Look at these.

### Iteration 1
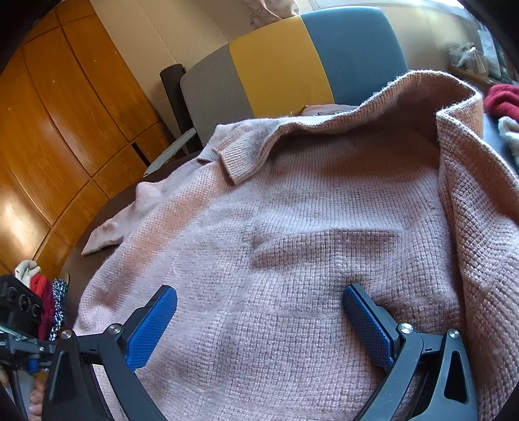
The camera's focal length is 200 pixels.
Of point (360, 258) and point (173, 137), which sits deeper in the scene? point (173, 137)

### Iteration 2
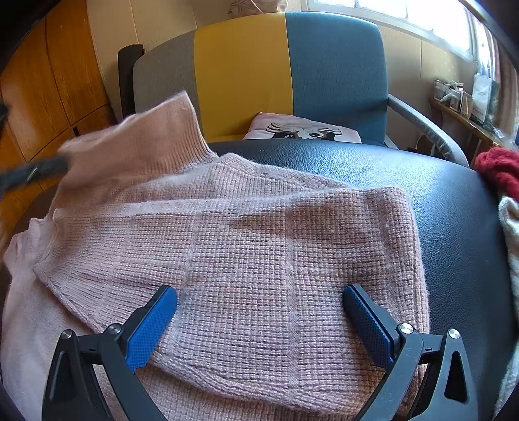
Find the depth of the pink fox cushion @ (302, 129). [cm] ~61.5 cm
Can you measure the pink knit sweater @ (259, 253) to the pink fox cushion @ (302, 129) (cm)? ~61.3 cm
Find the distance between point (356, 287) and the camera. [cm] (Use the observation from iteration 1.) ~9.4 cm
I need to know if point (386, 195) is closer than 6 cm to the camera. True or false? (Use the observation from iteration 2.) false
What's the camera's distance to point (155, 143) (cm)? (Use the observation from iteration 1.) ~129.1 cm
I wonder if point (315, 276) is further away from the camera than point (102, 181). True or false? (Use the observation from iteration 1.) false
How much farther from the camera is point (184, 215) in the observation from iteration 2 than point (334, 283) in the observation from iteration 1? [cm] 4.8 cm
